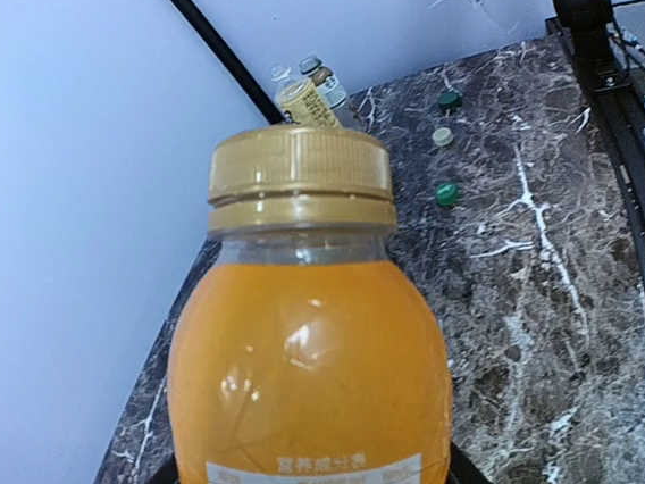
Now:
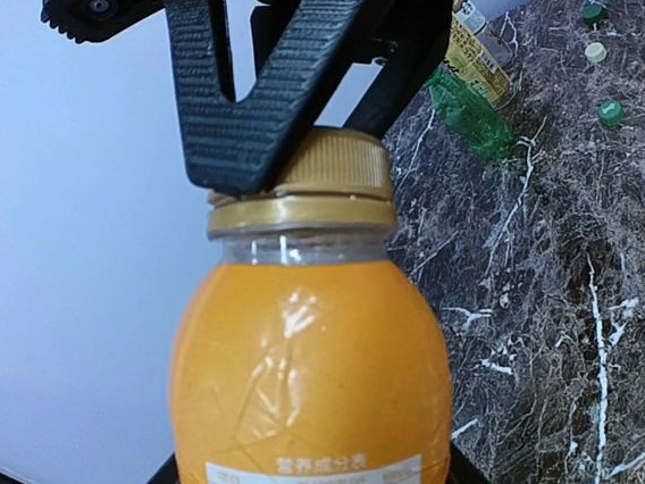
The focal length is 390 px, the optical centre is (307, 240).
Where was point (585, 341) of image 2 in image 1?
hidden
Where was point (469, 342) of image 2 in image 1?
hidden
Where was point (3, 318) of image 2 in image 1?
out of view
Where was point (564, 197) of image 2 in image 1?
hidden
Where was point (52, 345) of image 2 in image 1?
out of view
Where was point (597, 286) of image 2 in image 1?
hidden
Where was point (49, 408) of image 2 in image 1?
out of view
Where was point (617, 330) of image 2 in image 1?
hidden
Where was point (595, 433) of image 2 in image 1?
hidden
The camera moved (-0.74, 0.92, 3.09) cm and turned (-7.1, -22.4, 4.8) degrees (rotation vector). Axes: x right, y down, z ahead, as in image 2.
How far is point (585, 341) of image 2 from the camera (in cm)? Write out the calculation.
In image 1: hidden, so can't triangulate
Depth by eye ≈ 26.3 cm
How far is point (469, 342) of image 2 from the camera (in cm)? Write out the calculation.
In image 1: hidden, so can't triangulate
Depth by eye ≈ 37.0 cm
